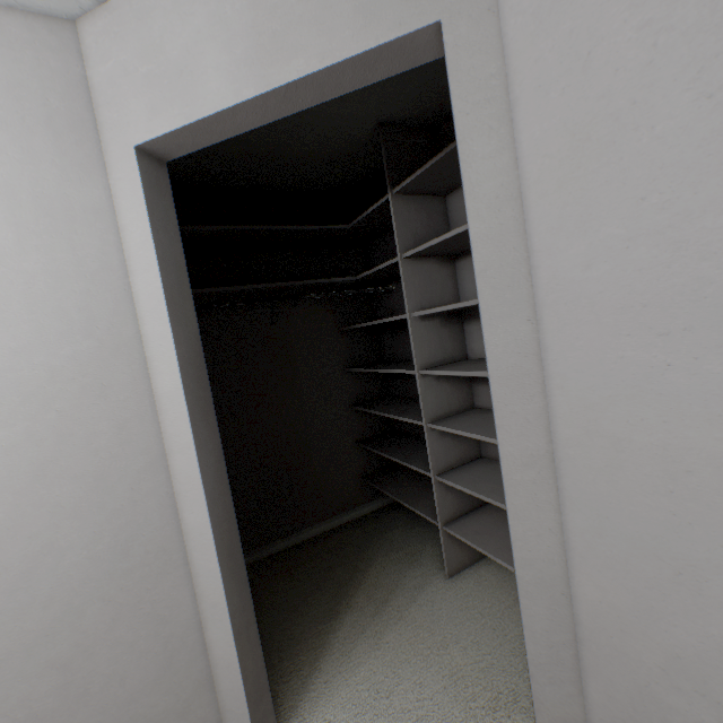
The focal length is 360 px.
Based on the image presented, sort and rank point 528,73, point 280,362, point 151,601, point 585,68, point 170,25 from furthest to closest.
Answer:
point 280,362 > point 151,601 > point 170,25 > point 528,73 > point 585,68

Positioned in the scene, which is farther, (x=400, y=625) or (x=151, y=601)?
(x=400, y=625)

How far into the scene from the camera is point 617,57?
0.60 metres

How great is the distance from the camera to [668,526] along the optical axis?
66 centimetres

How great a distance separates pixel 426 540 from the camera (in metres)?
2.44

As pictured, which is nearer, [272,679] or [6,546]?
[6,546]

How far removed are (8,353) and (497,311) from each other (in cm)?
131

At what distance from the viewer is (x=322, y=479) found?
9.06 ft

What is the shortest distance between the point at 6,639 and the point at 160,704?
51cm

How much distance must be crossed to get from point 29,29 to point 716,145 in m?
1.67

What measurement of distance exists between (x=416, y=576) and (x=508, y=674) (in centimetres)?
71

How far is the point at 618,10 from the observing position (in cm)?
59

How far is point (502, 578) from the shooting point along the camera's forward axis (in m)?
1.98

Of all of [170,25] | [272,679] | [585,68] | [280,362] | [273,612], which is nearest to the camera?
[585,68]

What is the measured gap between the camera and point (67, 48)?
3.51ft

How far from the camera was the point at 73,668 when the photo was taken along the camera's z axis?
1.07 meters

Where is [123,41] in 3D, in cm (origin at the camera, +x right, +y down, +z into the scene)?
(-68, -92, 104)

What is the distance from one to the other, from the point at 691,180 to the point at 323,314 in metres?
2.36

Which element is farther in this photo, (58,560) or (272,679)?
(272,679)

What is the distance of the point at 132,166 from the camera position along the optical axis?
1085 millimetres

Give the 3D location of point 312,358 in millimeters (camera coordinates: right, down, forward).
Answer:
(-371, -21, 2729)

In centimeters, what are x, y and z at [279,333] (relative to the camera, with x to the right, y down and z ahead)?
(-59, -20, 262)

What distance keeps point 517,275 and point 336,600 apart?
201 centimetres
